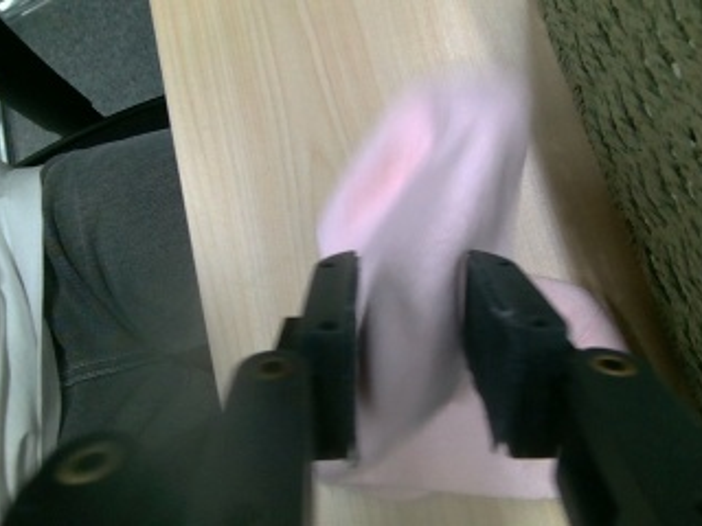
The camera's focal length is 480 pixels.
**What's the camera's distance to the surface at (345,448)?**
79mm

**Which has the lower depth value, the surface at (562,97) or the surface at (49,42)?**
the surface at (562,97)

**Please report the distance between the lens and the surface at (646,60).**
130mm

